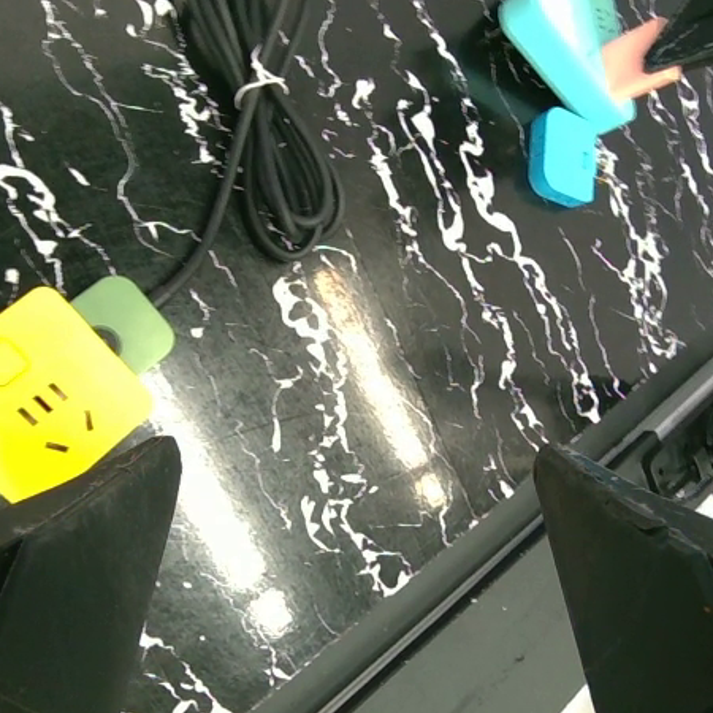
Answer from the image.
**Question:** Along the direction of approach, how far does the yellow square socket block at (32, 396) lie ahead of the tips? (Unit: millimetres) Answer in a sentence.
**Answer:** The yellow square socket block at (32, 396) lies ahead of the gripper tips, along the gripper axis, by 48 millimetres.

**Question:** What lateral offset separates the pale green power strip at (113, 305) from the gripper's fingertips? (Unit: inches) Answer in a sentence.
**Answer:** The lateral offset of the pale green power strip at (113, 305) from the gripper fingertips is 4.5 inches left.

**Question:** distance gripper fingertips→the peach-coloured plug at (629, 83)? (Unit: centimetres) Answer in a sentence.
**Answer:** The peach-coloured plug at (629, 83) sits 42.1 centimetres from the gripper's fingertips.

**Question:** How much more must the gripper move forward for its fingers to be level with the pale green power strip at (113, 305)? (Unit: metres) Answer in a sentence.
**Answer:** The axial distance from the jaws to the pale green power strip at (113, 305) is 0.126 metres.

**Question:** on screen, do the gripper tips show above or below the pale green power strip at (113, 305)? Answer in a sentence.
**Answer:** In the frame, the gripper tips are below the pale green power strip at (113, 305).

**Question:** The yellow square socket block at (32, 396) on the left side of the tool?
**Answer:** yes

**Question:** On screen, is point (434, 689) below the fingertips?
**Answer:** Yes.

